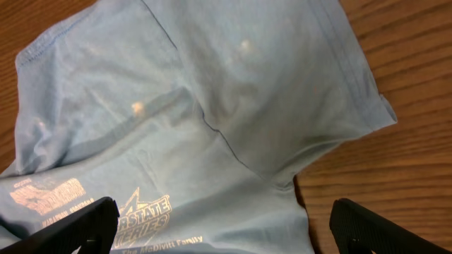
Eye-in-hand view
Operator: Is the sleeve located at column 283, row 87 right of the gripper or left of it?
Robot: right
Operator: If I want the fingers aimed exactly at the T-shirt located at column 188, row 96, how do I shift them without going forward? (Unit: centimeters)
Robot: left: 3.0 / up: 1.5
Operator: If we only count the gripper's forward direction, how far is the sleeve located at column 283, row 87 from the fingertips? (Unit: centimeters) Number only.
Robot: 9.4
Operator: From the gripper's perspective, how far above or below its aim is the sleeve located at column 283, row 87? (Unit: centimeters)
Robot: up: 2.7
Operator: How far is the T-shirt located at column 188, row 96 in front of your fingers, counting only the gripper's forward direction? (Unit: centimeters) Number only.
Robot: 11.2
